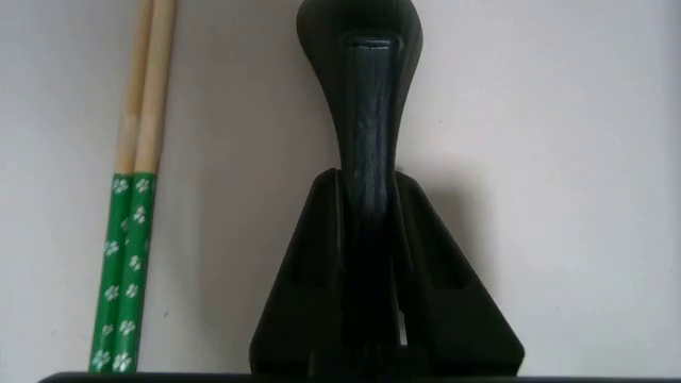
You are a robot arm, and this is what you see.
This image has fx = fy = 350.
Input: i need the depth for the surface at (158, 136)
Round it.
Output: Seen from the camera, the surface at (158, 136) lies at a depth of 0.15 m.
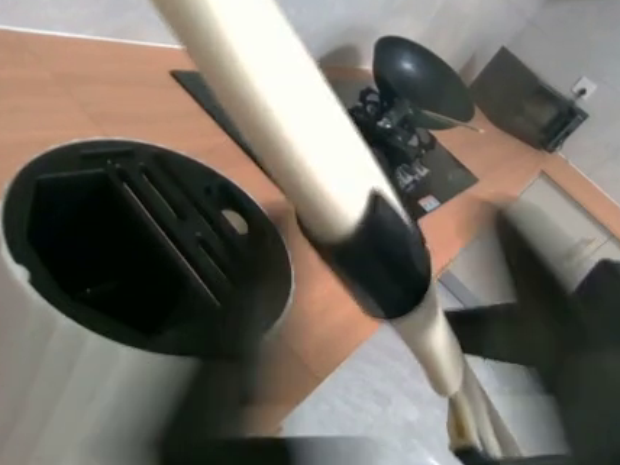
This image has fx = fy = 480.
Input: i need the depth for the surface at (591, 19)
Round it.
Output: Seen from the camera, the surface at (591, 19) lies at a depth of 1.58 m.
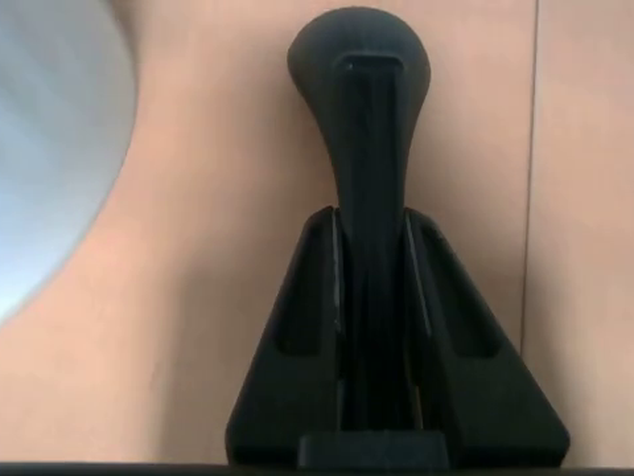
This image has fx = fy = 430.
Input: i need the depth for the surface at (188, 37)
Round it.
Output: Seen from the camera, the surface at (188, 37) lies at a depth of 0.18 m.
